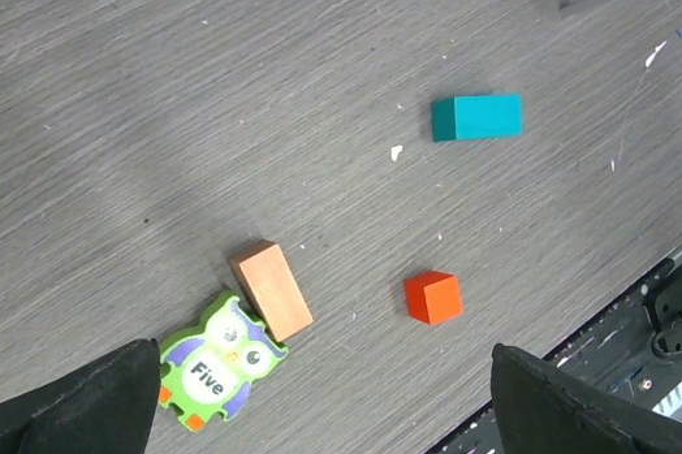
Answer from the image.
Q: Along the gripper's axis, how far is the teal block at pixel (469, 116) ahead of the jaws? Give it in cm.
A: Roughly 20.9 cm.
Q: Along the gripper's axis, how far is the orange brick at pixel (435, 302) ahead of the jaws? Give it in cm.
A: Roughly 13.1 cm.
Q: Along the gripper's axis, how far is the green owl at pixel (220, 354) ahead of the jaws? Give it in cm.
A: Roughly 8.4 cm.
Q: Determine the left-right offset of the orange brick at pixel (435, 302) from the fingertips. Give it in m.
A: Right: 0.066 m.
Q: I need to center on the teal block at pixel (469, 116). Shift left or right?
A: Right.
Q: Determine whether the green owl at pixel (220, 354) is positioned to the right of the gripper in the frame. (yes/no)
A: No.
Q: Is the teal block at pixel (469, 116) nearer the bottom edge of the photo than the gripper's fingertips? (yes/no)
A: No.
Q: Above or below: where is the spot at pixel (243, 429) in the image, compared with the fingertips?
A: Below.
